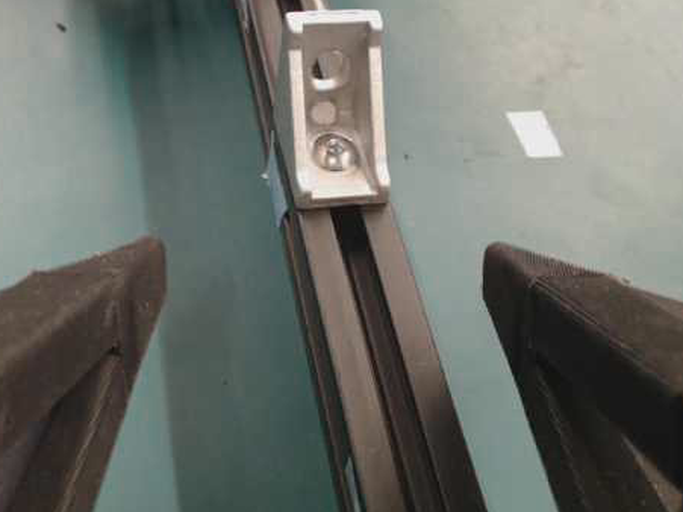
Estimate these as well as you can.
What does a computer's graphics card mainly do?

It produces the images that are shown on the screen.

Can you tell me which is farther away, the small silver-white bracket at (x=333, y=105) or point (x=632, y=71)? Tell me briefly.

Point (x=632, y=71) lies farther out.

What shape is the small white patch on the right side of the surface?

It is a four-sided patch, roughly rectangular.

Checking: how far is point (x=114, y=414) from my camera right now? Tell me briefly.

Roughly 14.0 cm.

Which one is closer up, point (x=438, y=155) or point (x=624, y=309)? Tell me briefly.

point (x=624, y=309)

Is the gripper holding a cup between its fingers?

No, there is no cup between the gripper's fingers.

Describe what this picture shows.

Two dark gripper fingers are spread on either side of a black grooved metal bar with a silver corner bracket screwed onto it, above a blue-green surface.

